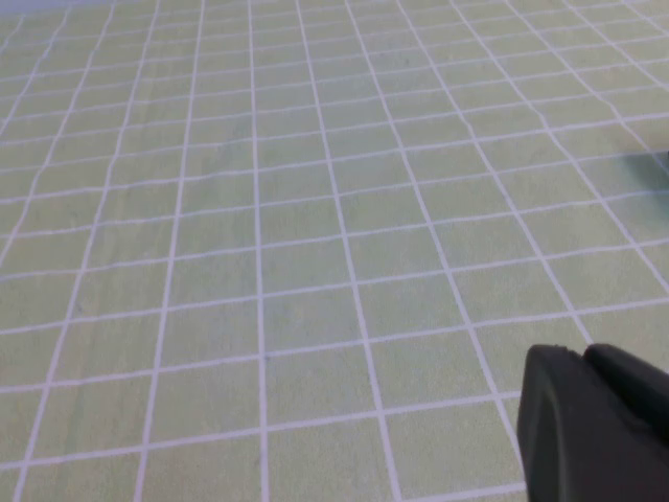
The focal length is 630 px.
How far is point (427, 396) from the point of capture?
0.288 metres

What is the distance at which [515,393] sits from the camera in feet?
0.933

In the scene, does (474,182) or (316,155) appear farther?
(316,155)

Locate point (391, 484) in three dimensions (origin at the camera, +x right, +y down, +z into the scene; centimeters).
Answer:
(2.5, 9.1, 25.7)

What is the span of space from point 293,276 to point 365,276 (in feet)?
0.135

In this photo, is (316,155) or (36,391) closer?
(36,391)

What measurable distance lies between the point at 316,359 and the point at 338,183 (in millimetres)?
154

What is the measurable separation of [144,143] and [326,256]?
0.686ft

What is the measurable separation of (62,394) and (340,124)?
0.922 ft

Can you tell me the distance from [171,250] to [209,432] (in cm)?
14.0

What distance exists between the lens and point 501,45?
56.4cm

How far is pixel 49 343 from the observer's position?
33.6cm

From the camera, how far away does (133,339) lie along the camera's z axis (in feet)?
1.092

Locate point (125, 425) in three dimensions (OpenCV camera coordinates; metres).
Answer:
(-0.094, 0.076, 0.292)

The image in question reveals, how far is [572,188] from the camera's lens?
0.393m

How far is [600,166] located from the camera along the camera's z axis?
0.408m

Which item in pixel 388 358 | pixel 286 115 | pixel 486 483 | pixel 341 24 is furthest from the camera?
pixel 341 24

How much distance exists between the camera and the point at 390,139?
46.2 centimetres

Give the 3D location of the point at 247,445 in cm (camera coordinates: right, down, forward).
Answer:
(-3.7, 8.1, 27.8)

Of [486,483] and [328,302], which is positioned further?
[328,302]

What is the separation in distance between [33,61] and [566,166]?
0.530 metres

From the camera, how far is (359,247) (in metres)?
0.373

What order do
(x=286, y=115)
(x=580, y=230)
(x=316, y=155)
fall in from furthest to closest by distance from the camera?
1. (x=286, y=115)
2. (x=316, y=155)
3. (x=580, y=230)
